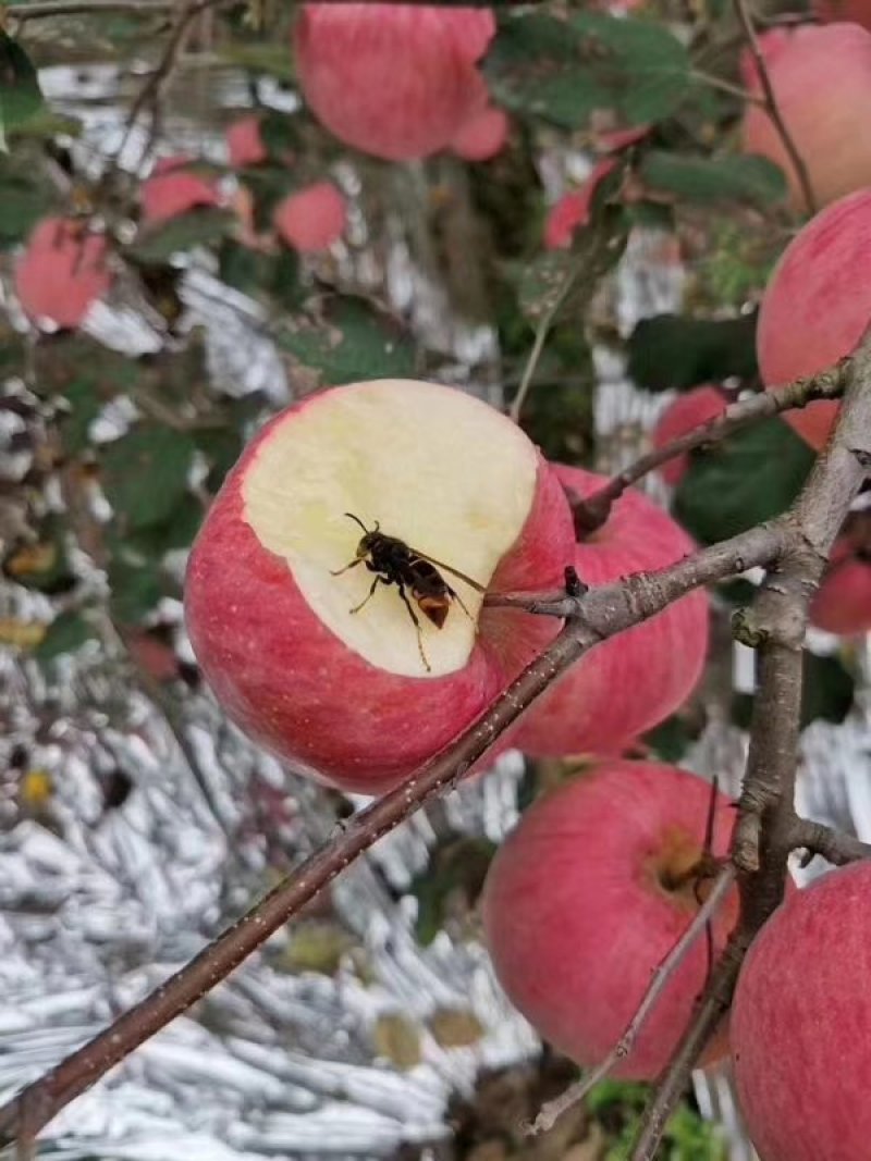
Calculate the distance from the thin twig located at (642, 1007) to the green leaf located at (588, 69). Use centimetres.
Answer:
35.1
With the gripper opened to 6 centimetres, will the apple located at (314, 592) fit between the fingers?
Answer:
No
Width of the green leaf located at (588, 69) please. Use centimetres.
Answer:
3.7
When you look at this photo, can you tell me which of the two, the apple located at (314, 592) or the green leaf located at (588, 69), is positioned farther away from the camera that took it?
Answer:
green leaf
Find the real distance, not the image one, between the brown branch located at (712, 434) and the apple located at (314, 592). Use centimetres.
Answer:
9.6
